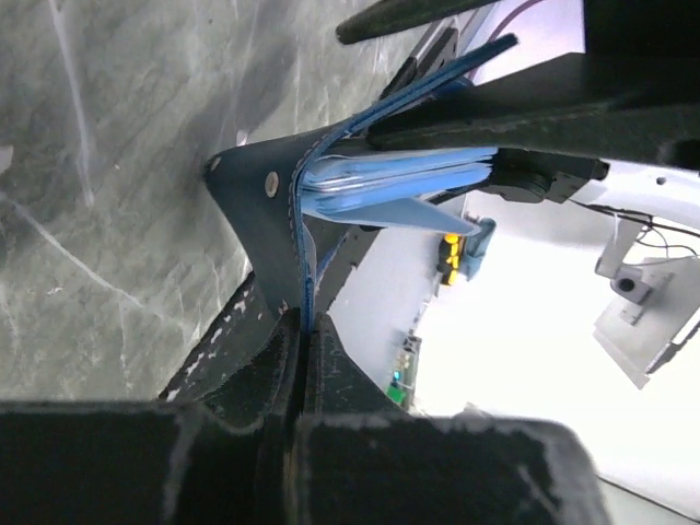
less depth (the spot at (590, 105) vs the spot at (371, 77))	the spot at (590, 105)
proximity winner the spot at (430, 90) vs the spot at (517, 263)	the spot at (430, 90)
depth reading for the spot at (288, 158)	12 centimetres
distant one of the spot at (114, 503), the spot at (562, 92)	the spot at (562, 92)
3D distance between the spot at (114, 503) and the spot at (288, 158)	10 centimetres
